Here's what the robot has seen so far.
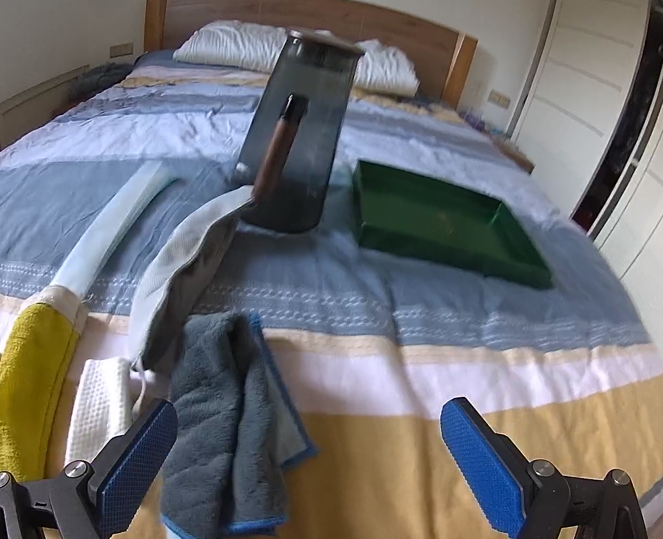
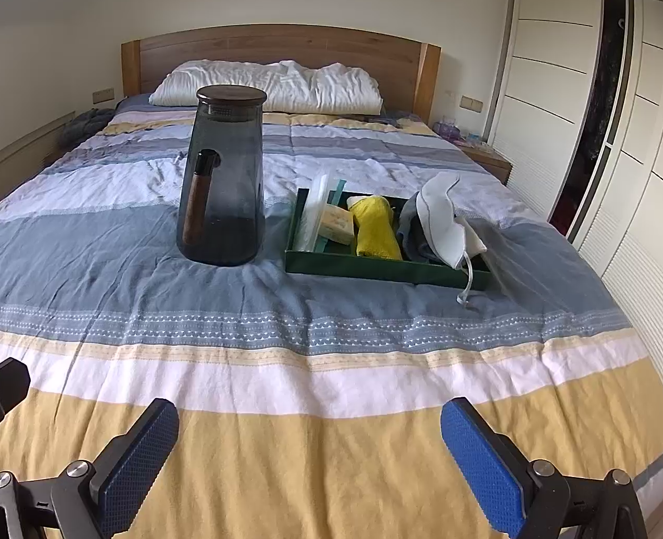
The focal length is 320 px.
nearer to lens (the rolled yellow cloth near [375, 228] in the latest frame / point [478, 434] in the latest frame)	point [478, 434] in the latest frame
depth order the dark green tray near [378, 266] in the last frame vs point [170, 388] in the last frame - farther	the dark green tray near [378, 266] in the last frame
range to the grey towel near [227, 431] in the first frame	17 centimetres
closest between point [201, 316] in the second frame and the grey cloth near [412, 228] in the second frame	point [201, 316] in the second frame
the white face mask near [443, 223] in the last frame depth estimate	46 centimetres
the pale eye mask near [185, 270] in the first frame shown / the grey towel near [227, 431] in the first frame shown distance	15 centimetres
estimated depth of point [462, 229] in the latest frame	41 centimetres
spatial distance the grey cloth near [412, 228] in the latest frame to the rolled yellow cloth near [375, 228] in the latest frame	6 centimetres
